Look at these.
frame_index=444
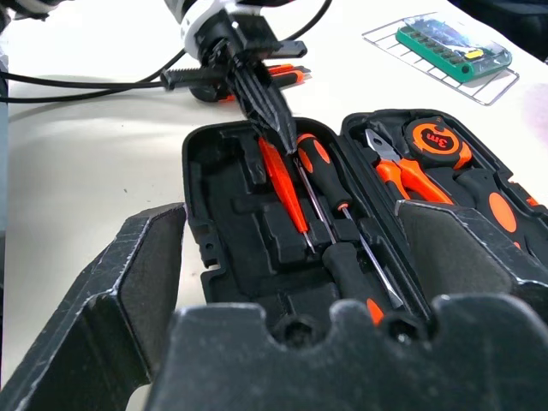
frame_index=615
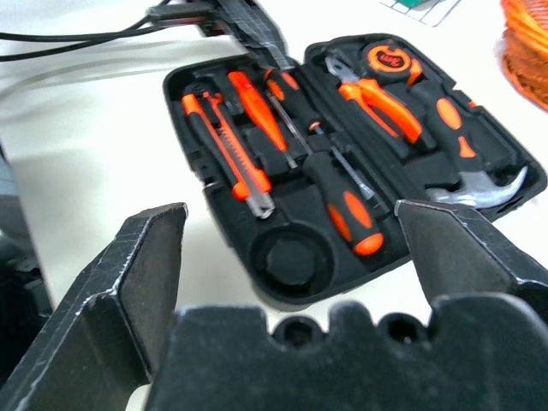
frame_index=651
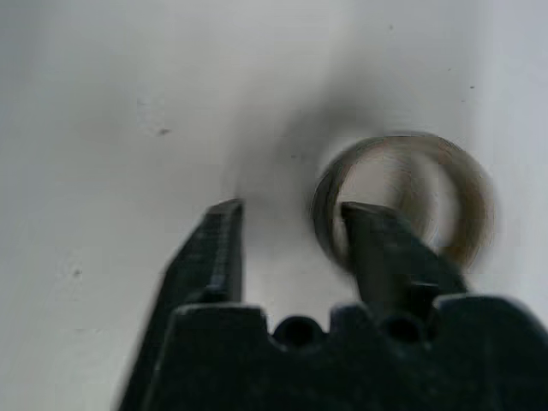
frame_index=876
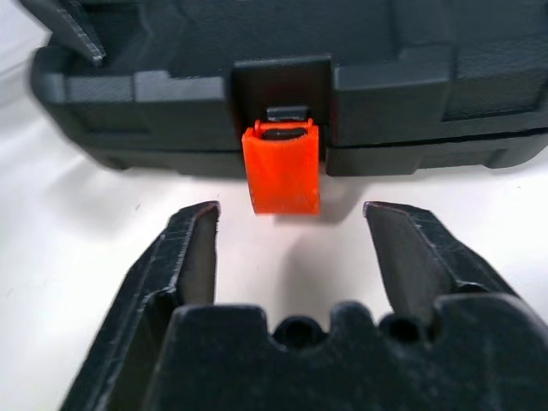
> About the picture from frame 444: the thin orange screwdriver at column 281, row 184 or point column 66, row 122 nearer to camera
Pretty sure it's the thin orange screwdriver at column 281, row 184.
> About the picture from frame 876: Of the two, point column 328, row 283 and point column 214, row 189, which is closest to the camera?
Pretty sure it's point column 328, row 283.
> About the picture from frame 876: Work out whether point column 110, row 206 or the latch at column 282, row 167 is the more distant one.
Farther: point column 110, row 206
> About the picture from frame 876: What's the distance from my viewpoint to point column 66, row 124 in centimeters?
Roughly 14.5 centimetres from the viewpoint.
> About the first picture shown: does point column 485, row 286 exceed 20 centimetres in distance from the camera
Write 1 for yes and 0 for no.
0
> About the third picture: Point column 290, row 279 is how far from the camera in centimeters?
Approximately 10.0 centimetres.
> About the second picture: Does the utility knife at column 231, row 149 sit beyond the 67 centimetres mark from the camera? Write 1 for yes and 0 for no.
0
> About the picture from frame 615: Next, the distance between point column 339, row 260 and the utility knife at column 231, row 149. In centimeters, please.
12.1 centimetres
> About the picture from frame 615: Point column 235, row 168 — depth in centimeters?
25.9 centimetres.
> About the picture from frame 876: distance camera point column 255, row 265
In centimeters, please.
Approximately 14.3 centimetres.
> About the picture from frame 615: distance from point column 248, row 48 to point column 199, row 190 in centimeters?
My estimate is 12.6 centimetres.
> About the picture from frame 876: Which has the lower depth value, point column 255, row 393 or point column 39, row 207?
Pretty sure it's point column 255, row 393.
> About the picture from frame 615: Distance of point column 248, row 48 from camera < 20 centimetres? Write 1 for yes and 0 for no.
0
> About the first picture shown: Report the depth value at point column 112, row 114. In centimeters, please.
Close to 31.9 centimetres.
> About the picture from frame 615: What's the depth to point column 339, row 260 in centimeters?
It's 22.2 centimetres away.
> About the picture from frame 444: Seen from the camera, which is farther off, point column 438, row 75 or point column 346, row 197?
Point column 438, row 75 is deeper.
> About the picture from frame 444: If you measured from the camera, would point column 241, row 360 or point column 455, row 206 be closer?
Point column 241, row 360 is closest.
